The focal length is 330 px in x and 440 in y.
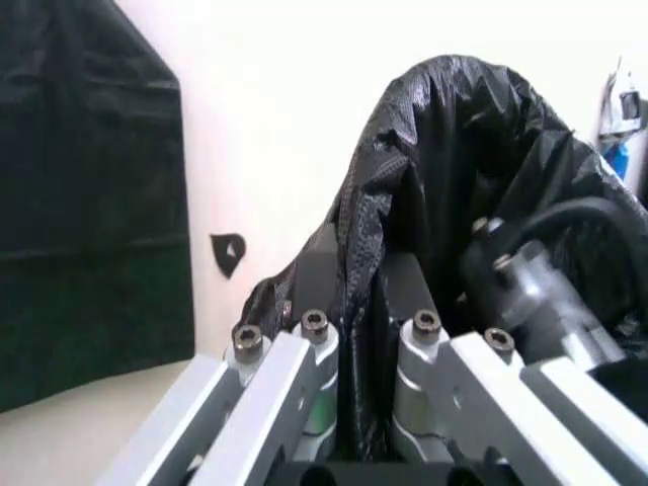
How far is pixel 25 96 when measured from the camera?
0.275 m

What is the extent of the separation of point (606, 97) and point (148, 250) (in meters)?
1.266

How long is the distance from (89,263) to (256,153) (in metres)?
0.208

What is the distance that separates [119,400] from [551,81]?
1.058m

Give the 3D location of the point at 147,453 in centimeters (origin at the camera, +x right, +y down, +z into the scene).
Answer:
(-3.3, 2.9, 6.1)

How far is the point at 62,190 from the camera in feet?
0.982

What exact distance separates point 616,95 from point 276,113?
3.592 ft

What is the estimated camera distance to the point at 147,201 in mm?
343

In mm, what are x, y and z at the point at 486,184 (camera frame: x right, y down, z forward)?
(87, -25, 173)

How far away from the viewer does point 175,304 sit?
377 millimetres

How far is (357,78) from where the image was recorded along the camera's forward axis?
50.2 cm

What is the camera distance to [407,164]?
0.123 metres

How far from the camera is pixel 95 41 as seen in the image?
29.7 cm

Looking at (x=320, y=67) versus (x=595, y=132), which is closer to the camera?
(x=320, y=67)

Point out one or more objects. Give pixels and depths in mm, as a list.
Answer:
- garbage bag (444, 152): 150 mm

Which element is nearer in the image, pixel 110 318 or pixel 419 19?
pixel 110 318

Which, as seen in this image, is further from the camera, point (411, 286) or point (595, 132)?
point (595, 132)

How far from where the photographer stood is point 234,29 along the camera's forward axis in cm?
38.4
